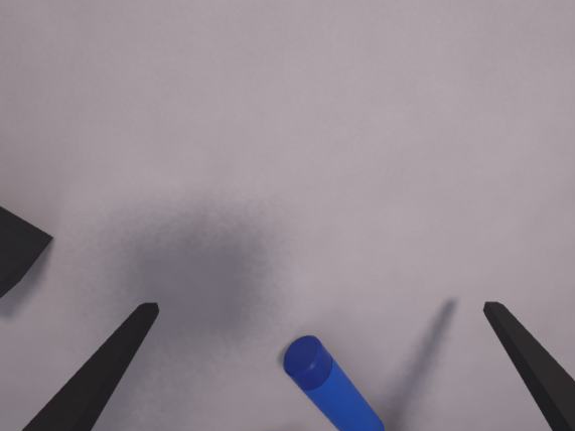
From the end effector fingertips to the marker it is 45 mm.
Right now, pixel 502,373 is 102 mm from the gripper tips.
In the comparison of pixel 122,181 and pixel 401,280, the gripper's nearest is pixel 401,280.
